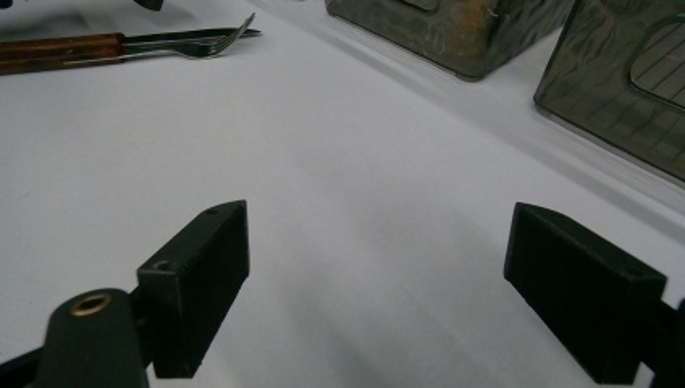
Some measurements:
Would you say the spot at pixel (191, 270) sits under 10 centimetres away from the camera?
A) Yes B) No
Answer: A
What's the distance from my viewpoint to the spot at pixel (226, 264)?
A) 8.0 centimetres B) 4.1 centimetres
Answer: A
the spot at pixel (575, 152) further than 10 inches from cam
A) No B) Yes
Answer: A
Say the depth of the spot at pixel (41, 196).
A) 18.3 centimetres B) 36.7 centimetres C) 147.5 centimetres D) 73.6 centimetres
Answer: A
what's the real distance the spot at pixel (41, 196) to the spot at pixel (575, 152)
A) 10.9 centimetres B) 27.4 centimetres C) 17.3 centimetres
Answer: B
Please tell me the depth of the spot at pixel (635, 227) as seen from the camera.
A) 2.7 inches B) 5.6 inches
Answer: B
